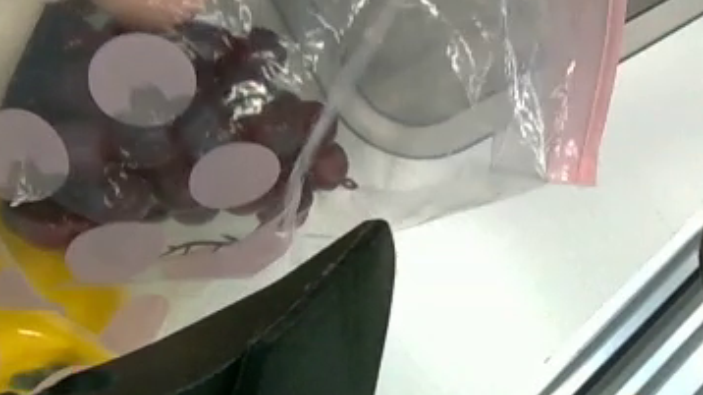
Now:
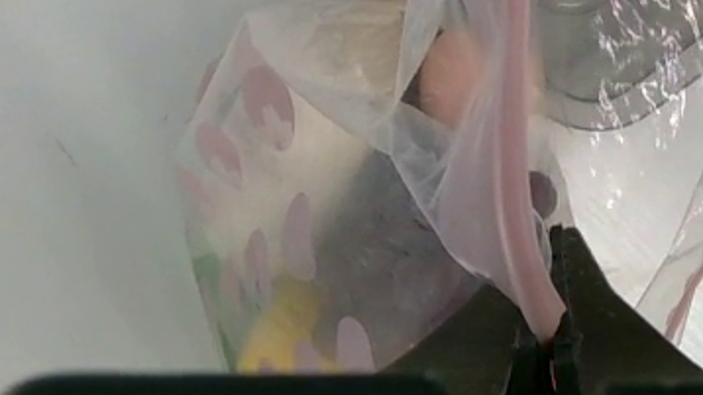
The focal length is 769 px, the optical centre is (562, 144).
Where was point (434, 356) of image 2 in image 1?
on the gripper
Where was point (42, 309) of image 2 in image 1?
out of view
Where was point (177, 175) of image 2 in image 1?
out of view
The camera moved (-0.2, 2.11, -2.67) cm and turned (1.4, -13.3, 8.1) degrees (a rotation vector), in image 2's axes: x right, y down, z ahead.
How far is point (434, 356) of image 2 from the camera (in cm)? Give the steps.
Same point in image 1: it moves with the camera, so can't triangulate
Estimated depth: about 8.3 cm
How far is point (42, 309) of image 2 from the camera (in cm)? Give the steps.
Same point in image 1: out of view, so can't triangulate
Estimated depth: about 35.7 cm
